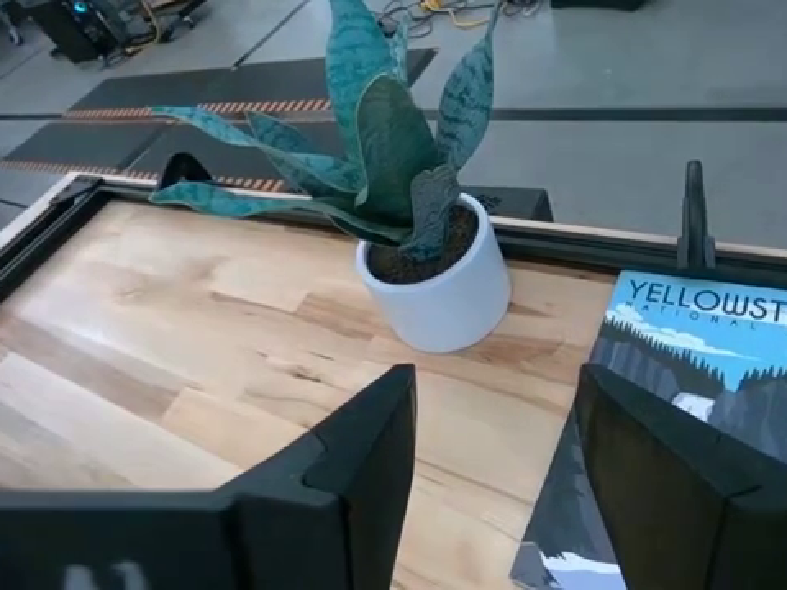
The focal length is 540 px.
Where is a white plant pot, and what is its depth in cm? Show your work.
Location: (443, 312)
Edge pixels: (382, 309), (501, 254)
Apparent size = sqrt((501 - 382)**2 + (309 - 254)**2) = 131 px
Physical size ~ 9.2 cm
Distance from the camera = focal length * physical size / apparent size = 540 * 9.2 / 131 = 37.9 cm
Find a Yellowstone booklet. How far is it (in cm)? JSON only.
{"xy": [763, 358], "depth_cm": 32.0}
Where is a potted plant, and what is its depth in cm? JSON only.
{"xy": [432, 269], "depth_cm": 35.6}
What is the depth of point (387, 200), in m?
0.287
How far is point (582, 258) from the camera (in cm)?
40.1
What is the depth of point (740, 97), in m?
1.839
